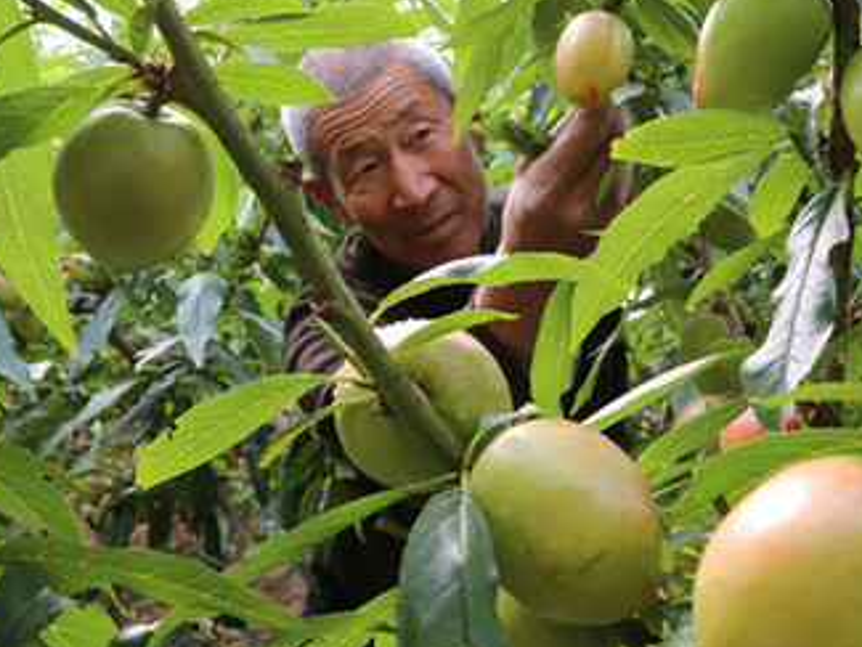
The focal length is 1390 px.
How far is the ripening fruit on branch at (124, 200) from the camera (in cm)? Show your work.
Edge pixels: (119, 102), (119, 277)
Actual span ≈ 8.6 cm
Span in the image = 277 − 102 = 175 px
Distance from the camera = focal length × actual span ÷ span in the image = 1390 × 8.6 ÷ 175 = 68.3 cm
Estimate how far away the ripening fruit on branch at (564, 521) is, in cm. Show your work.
Edge pixels: (561, 418), (561, 624)
Actual span ≈ 8.3 cm
Span in the image = 624 − 418 = 206 px
Distance from the camera = focal length × actual span ÷ span in the image = 1390 × 8.3 ÷ 206 = 56.0 cm
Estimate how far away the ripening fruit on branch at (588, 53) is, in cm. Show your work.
Edge pixels: (593, 9), (593, 107)
Actual span ≈ 7.8 cm
Span in the image = 107 − 9 = 98 px
Distance from the camera = focal length × actual span ÷ span in the image = 1390 × 7.8 ÷ 98 = 110.6 cm
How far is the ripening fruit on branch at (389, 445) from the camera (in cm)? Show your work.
Edge pixels: (332, 404), (514, 404)
Actual span ≈ 9.6 cm
Span in the image = 514 − 332 = 182 px
Distance from the camera = focal length × actual span ÷ span in the image = 1390 × 9.6 ÷ 182 = 73.3 cm
